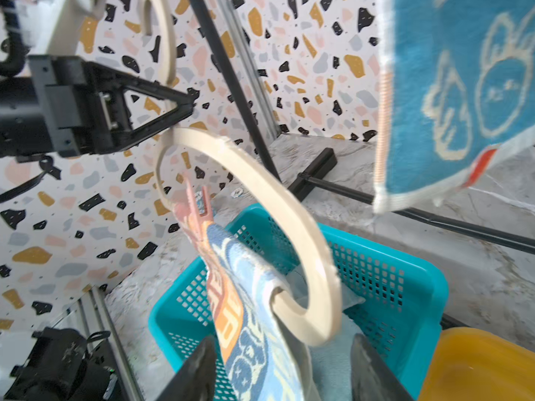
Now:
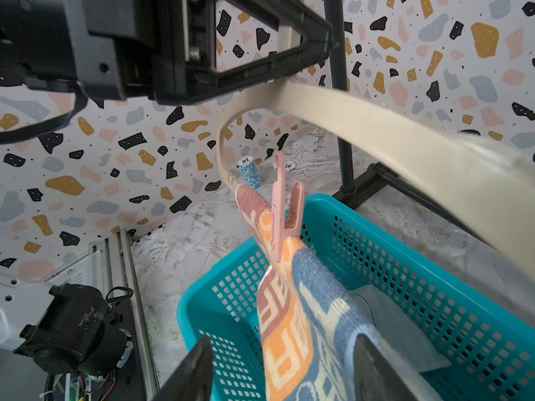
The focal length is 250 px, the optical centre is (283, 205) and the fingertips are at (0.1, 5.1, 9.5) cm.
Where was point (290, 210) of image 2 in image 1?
[205, 205]
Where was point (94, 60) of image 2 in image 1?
[62, 139]
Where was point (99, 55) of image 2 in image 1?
[64, 137]
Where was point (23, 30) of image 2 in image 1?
[17, 133]
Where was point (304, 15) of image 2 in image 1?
[172, 93]
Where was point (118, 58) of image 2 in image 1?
[74, 136]
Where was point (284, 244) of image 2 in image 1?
[202, 227]
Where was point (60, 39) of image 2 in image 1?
[38, 130]
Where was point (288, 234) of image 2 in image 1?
[204, 219]
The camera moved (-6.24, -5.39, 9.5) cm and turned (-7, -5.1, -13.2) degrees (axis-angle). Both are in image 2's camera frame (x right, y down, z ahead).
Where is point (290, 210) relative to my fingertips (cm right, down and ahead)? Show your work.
In image 1: (205, 205)
Lens distortion: small
With the camera's turn undone = (205, 205) rotated by (7, 5.1, 13.2) degrees = (233, 160)
Parallax in x = 233 − 290 = -57 px
Pixels from centre = 233 − 283 = -50 px
Depth = (focal length × move right − pixels from centre × move ahead) ÷ parallax = (250 × (-6.24) − (-50) × 9.5) ÷ (-57) = (-1560 − (-475)) ÷ (-57) = -1085 ÷ (-57) = 19.0 cm
Right of the camera = (x − centre x) × depth ÷ focal length = (290 − 283) × 19.0 ÷ 250 = 0.5 cm
Down from the camera = (y − centre y) × depth ÷ focal length = (210 − 205) × 19.0 ÷ 250 = 0.4 cm
From the fingertips = (right, down, depth) − fingertips = (0.5, 0.4, 19.0) − (0.1, 5.1, 9.5) = (0.4, -4.7, 9.5) cm
Would the fingertips close on that exact spot? no
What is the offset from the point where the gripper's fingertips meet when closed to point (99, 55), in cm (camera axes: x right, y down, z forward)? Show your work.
In image 1: (64, 137)
Lens distortion: small, but non-square pixels can throw off triangulation
Depth by eye ≈ 9.1 cm
Right of the camera ≈ -6.7 cm
Down from the camera ≈ -5.1 cm
From the fingertips = (right, down, depth) − fingertips = (-6.7, -5.1, 9.1) − (0.1, 5.1, 9.5) = (-6.8, -10.2, -0.4) cm
Would the fingertips close on that exact spot? no
